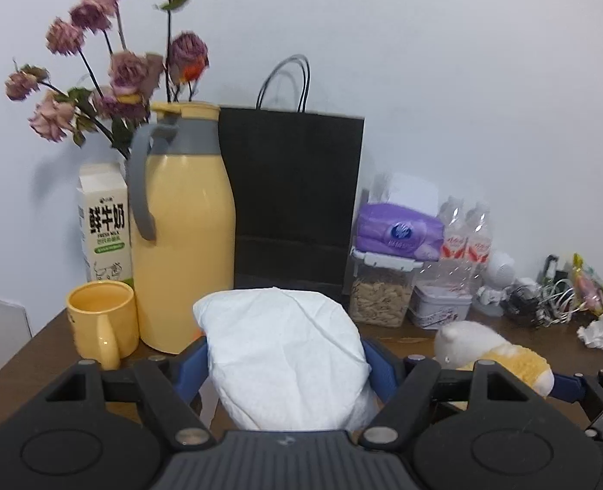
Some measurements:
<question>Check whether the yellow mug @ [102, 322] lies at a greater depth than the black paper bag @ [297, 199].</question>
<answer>no</answer>
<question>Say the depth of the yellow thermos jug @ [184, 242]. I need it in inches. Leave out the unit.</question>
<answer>13.8</answer>
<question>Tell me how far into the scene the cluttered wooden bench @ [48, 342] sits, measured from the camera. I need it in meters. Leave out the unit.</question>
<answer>0.340</answer>
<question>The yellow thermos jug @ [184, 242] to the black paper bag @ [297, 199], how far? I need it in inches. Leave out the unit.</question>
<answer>7.8</answer>
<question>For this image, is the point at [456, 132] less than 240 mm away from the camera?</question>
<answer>no</answer>
